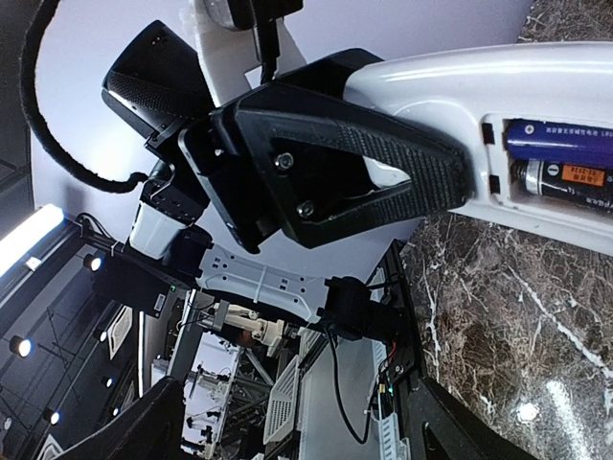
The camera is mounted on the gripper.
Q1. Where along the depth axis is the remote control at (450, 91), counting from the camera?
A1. 68 millimeters

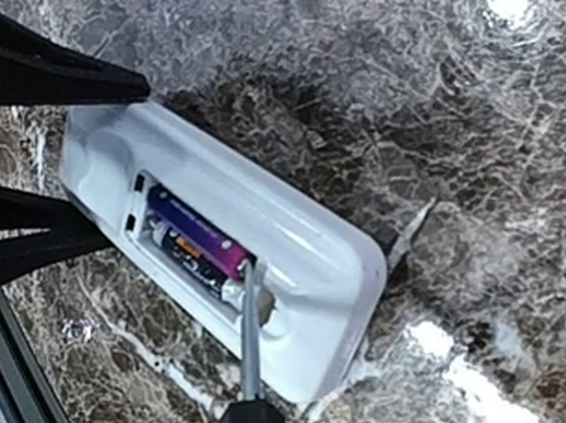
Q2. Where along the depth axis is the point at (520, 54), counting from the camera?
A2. 135 millimeters

